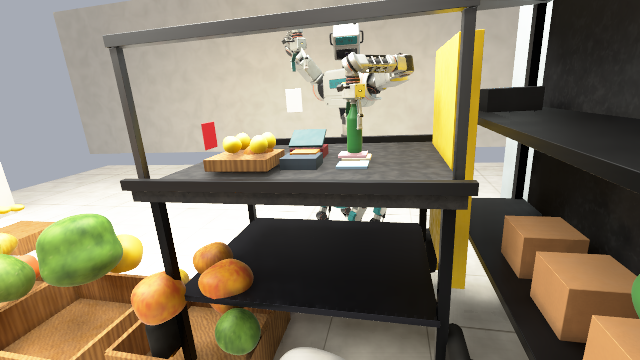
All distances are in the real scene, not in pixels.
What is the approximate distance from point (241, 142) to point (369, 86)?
902 mm

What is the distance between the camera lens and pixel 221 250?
4.910ft

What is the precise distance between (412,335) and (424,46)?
18.254 feet

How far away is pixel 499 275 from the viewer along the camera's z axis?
1048 mm

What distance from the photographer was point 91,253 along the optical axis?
1456 millimetres

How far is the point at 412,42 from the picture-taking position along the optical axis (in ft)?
19.135

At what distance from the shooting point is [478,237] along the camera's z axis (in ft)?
4.311

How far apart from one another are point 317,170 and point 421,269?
661mm

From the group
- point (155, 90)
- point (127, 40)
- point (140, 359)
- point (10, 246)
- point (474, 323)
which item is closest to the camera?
point (127, 40)

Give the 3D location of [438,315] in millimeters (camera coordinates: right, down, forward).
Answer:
(418, 478, 1095)

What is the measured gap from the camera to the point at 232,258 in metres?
1.561

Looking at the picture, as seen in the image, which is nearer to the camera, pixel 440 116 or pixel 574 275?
pixel 574 275

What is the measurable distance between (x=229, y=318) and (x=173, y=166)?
17.944ft

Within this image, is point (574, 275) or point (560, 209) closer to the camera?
point (574, 275)

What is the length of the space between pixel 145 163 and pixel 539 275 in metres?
1.375

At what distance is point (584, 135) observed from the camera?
70.6cm

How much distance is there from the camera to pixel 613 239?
103.2 cm

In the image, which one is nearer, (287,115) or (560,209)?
(560,209)

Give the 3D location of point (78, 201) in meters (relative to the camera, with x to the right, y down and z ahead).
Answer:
(-3.227, 0.287, 4.146)

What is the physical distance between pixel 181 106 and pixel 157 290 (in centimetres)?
689.1

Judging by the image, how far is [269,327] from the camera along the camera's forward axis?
1.434 m

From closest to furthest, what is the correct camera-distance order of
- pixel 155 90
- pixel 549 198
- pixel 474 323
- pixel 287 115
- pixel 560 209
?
pixel 560 209
pixel 549 198
pixel 474 323
pixel 287 115
pixel 155 90

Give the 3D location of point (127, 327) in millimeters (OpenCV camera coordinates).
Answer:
(-943, 722, 1519)
